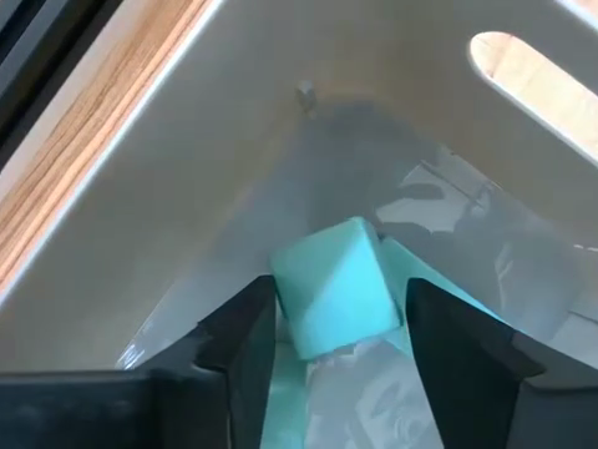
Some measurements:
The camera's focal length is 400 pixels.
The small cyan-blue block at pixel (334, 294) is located 0.2 in from the end effector's fingertips.
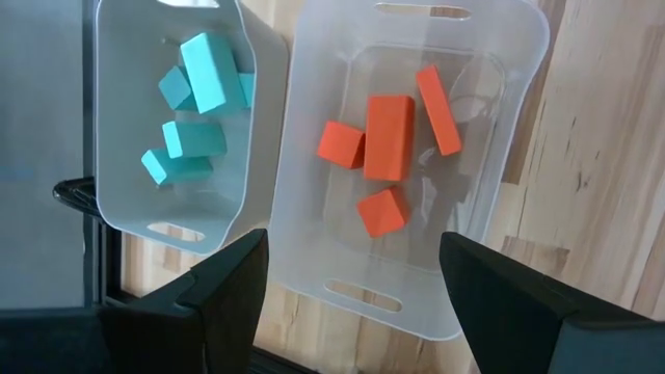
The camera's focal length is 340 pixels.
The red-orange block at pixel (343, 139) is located 6.2 in from the end effector's fingertips.
